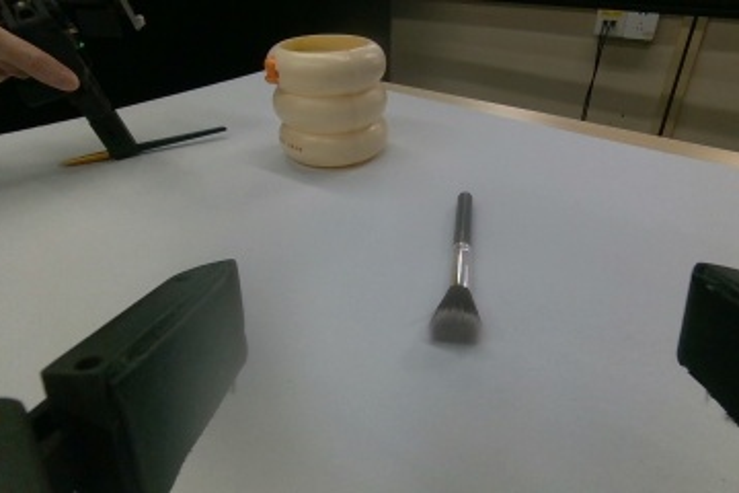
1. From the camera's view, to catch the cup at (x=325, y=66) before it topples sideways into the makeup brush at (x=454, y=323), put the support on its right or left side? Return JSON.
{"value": "right"}
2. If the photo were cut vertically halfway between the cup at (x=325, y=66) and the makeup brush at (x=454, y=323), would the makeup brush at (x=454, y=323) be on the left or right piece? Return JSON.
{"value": "right"}
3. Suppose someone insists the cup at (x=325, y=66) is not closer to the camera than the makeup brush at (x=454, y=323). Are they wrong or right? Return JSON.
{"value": "right"}
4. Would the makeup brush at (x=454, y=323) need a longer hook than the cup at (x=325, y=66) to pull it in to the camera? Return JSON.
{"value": "no"}
